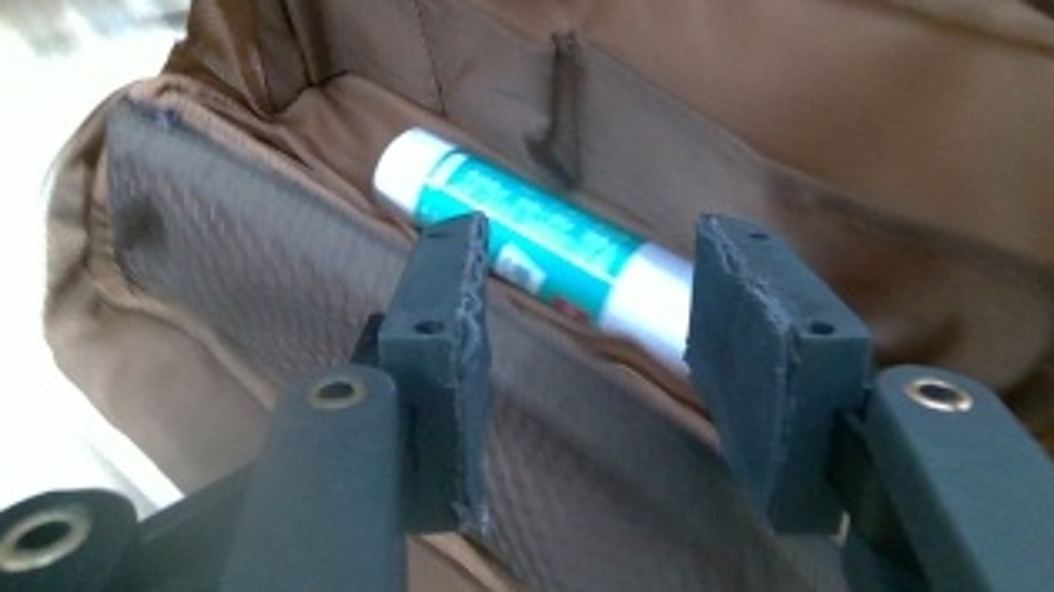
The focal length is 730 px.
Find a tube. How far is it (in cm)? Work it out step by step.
Location: (540, 239)
Opposite edges: (521, 286), (567, 200)
Span in pixels = sqrt((567 - 521)^2 + (286 - 200)^2) = 98 px
True span: about 2.4 cm
Distance from the camera = focal length * true span / span in pixels = 730 * 2.4 / 98 = 17.9 cm
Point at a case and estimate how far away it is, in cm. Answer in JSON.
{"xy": [824, 81], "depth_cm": 12.1}
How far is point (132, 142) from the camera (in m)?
0.169
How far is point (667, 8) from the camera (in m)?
0.134
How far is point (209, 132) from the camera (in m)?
0.168
